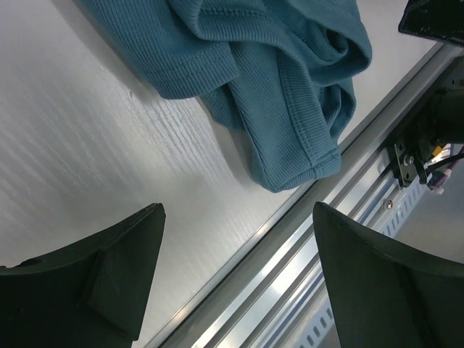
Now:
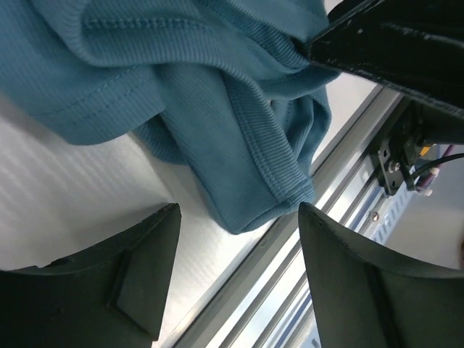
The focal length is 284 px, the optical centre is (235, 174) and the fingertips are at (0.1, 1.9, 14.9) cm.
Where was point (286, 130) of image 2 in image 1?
[321, 106]
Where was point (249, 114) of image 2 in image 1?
[294, 90]
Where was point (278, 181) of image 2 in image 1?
[312, 147]
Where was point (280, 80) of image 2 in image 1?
[316, 70]
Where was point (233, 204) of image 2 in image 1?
[275, 164]
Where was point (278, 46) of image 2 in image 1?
[317, 41]
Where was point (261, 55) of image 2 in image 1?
[302, 48]
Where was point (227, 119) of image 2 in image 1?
[276, 93]
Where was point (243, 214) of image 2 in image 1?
[282, 174]
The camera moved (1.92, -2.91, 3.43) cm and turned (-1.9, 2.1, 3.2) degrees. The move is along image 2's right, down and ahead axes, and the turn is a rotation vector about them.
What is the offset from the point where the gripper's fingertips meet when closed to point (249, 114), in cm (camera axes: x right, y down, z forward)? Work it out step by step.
Same point in image 1: (294, 90)
Lens distortion: small
Corrected for the turn = (294, 90) rotated by (1.9, -2.1, -3.2) degrees = (279, 77)
Disparity in y = 77 - 114 = -37 px
Pixels from centre = 77 - 174 = -97 px
Depth = (focal length * move down - pixels from centre * move ahead) / disparity = (284 * (-2.91) - (-97) * 3.43) / (-37) = (-826.44 - (-332.71)) / (-37) = -493.73 / (-37) = 13.3 cm
Right of the camera = (x - centre x) * depth / focal length = (249 - 235) * 13.3 / 284 = 0.7 cm
Down from the camera = (y - centre y) * depth / focal length = (114 - 174) * 13.3 / 284 = -2.8 cm
Offset = (right, down, depth) - fingertips = (0.7, -2.8, 13.3) - (0.1, 1.9, 14.9) = (0.6, -4.7, -1.6) cm
If I closed now, would that point be between the fingertips? no
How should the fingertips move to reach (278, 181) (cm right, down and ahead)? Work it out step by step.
Same point in image 1: (312, 147)
Lens distortion: small
Corrected for the turn = (312, 147) rotated by (1.9, -2.1, -3.2) degrees = (299, 134)
Disparity in y = 134 - 181 = -47 px
Pixels from centre = 134 - 174 = -40 px
Depth = (focal length * move down - pixels from centre * move ahead) / disparity = (284 * (-2.91) - (-40) * 3.43) / (-47) = (-826.44 - (-137.2)) / (-47) = -689.24 / (-47) = 14.7 cm
Right of the camera = (x - centre x) * depth / focal length = (278 - 235) * 14.7 / 284 = 2.2 cm
Down from the camera = (y - centre y) * depth / focal length = (181 - 174) * 14.7 / 284 = 0.4 cm
Offset = (right, down, depth) - fingertips = (2.2, 0.4, 14.7) - (0.1, 1.9, 14.9) = (2.1, -1.5, -0.2) cm
If I closed now, would that point be between the fingertips? maybe
